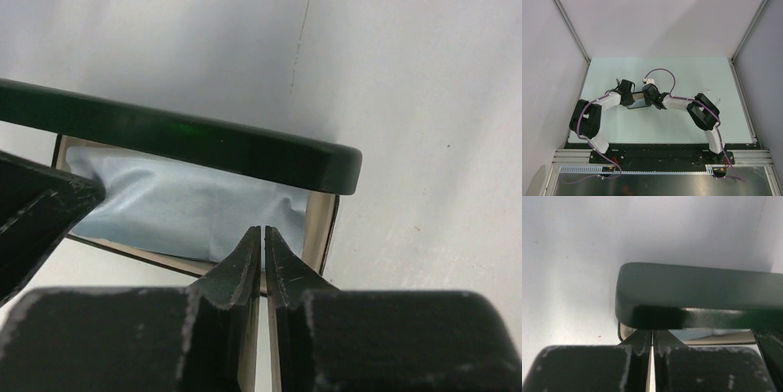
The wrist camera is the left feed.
lens-to-point at 285,97 distance (millimetres): 173
depth at the lid at 204,139 (millimetres): 97
closest to lens, the light blue cloth at 180,208 or the point at 231,166: point at 231,166
depth of the point at 422,26 (millimetres): 158
the point at 443,28 vs the point at 54,61 closest: point at 443,28
lens-to-point at 236,117 distance (millimetres): 179
camera depth of the point at 265,215 (millimetres): 172
